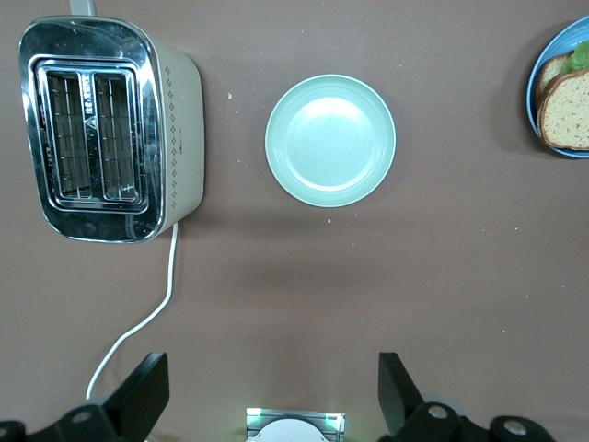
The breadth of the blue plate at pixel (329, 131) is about 20 centimetres.
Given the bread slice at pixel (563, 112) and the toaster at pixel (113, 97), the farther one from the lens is the bread slice.
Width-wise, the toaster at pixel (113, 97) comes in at 22 centimetres.
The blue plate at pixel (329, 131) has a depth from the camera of 56 centimetres.
